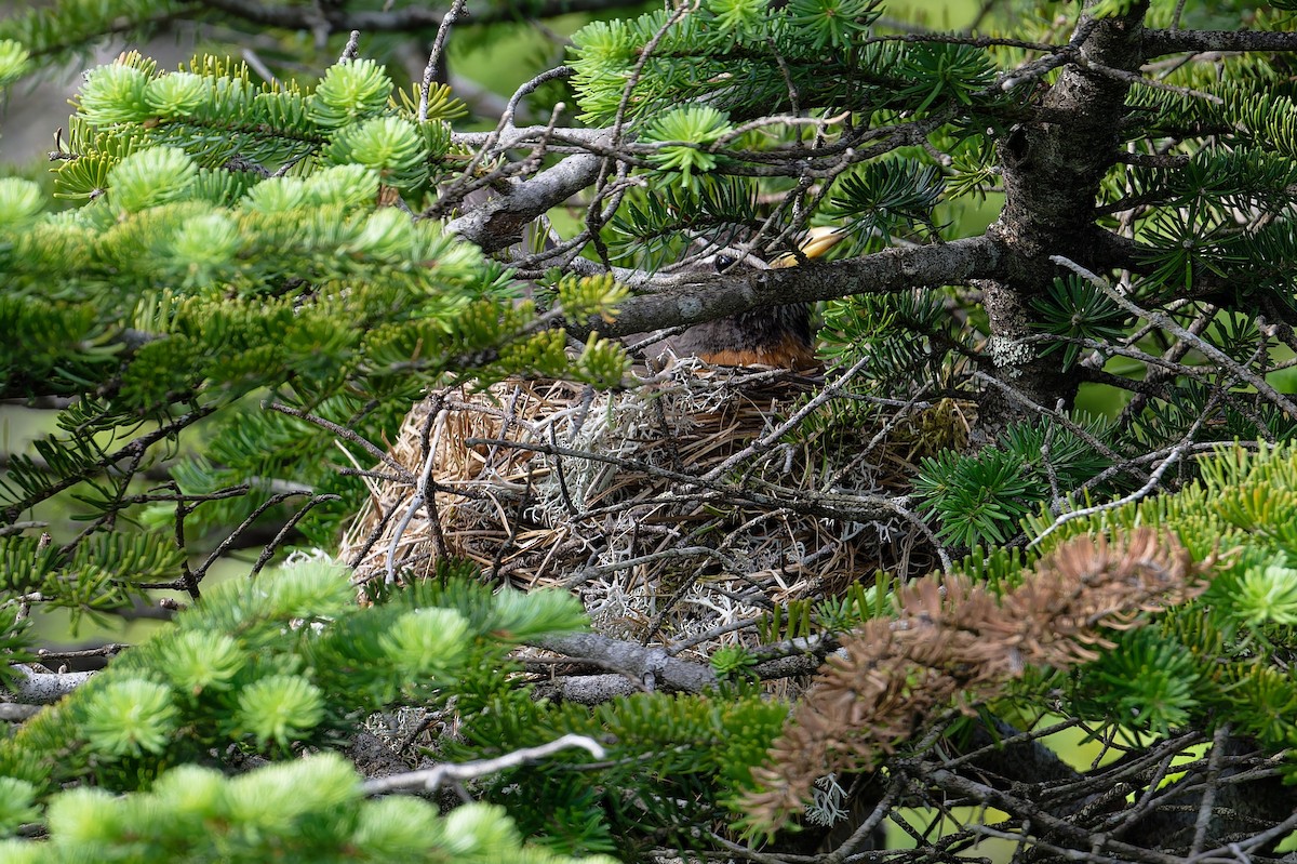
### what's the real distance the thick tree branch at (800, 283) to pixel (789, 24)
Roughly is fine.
about 7 centimetres

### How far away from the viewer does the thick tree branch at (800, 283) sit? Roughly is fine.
about 49 centimetres

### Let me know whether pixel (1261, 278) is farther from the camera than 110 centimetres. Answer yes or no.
no

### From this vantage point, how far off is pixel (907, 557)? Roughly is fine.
about 57 centimetres

